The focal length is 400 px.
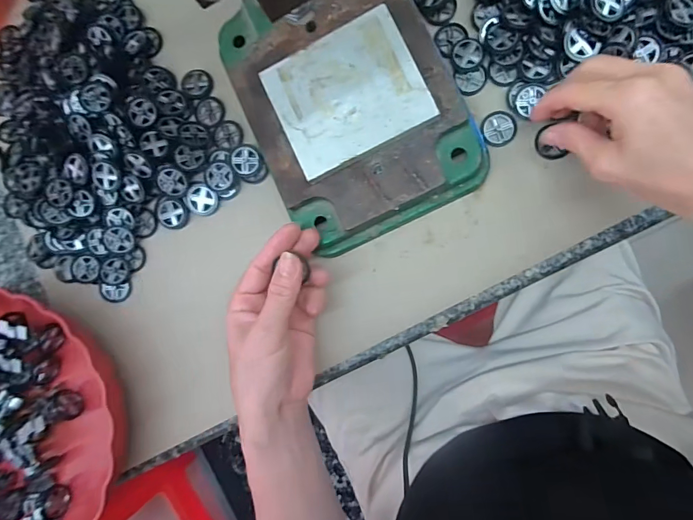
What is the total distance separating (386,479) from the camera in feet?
1.47

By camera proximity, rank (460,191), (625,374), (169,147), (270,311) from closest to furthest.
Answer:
(270,311) → (460,191) → (169,147) → (625,374)

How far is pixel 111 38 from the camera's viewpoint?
382 mm

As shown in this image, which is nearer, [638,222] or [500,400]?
[638,222]

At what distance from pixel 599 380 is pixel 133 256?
0.47 meters

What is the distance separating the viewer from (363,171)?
0.995 feet

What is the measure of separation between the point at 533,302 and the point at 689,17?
313 mm

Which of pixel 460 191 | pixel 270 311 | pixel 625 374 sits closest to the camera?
pixel 270 311

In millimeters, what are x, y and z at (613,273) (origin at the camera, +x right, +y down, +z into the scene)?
(310, 15, 449)

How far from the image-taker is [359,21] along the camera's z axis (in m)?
0.30

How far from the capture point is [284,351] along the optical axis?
0.28 meters

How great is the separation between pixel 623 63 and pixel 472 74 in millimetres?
116

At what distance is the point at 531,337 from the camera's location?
46.4 cm

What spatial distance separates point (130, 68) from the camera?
380 millimetres

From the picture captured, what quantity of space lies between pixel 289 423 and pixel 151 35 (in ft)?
1.21

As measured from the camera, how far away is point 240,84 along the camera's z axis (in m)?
0.33

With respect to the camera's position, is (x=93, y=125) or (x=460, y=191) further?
(x=93, y=125)

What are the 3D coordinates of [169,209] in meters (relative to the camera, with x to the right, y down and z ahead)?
(-0.156, -0.045, 0.373)

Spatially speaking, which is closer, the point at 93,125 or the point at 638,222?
the point at 638,222

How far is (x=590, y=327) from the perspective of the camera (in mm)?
431

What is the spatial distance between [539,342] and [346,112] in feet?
1.12

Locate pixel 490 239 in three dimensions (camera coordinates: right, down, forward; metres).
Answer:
(0.118, -0.017, 0.322)

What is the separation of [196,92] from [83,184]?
0.13 meters
